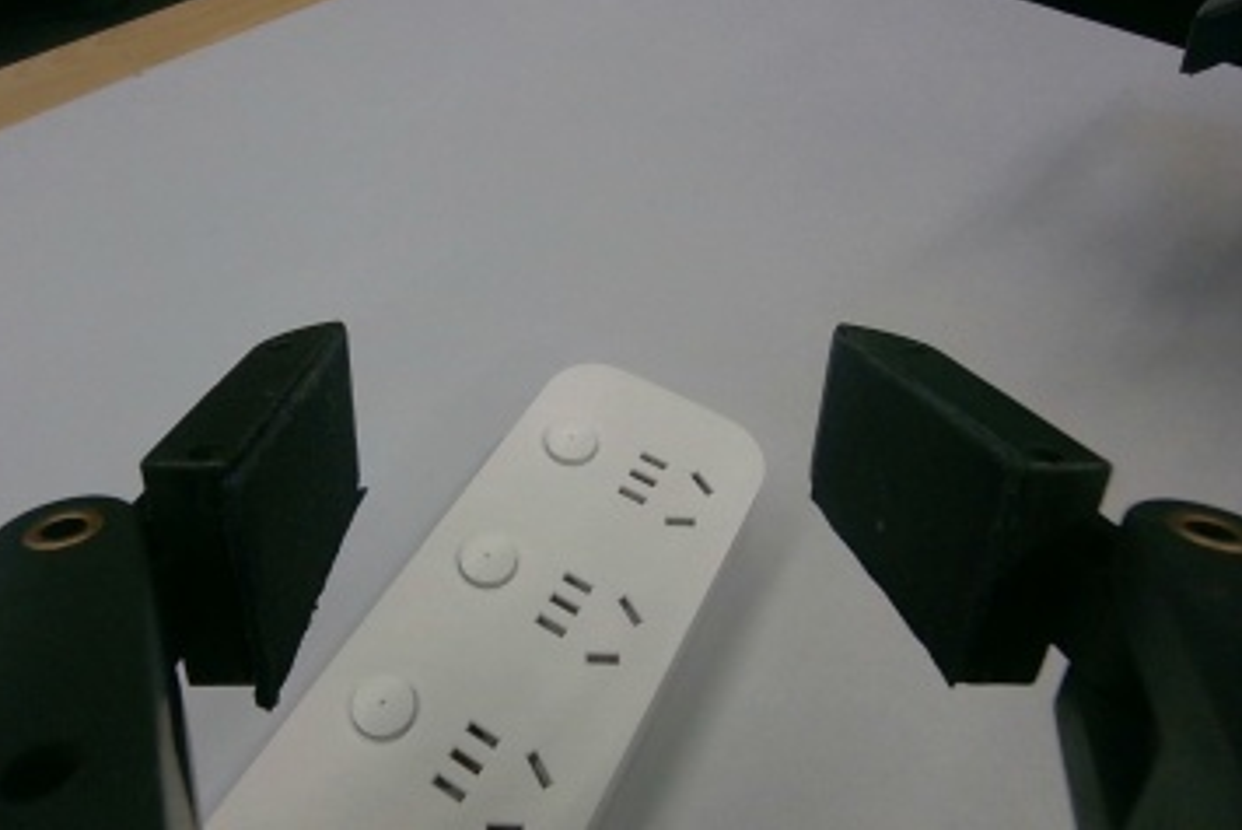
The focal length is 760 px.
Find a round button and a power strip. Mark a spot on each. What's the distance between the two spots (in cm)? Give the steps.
Round button: at (383, 702), depth: about 16.8 cm
Power strip: at (467, 723), depth: about 16.6 cm
Gap in the image plane: about 1.9 cm
Depth gap = 16.8 - 16.6 = 0.2 cm
Distance = sqrt(gap in the image plane^2 + depth gap^2) = sqrt(1.9^2 + 0.2^2) = 1.9 cm
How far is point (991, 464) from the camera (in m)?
0.075
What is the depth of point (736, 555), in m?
0.224
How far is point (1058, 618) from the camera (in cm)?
7.8
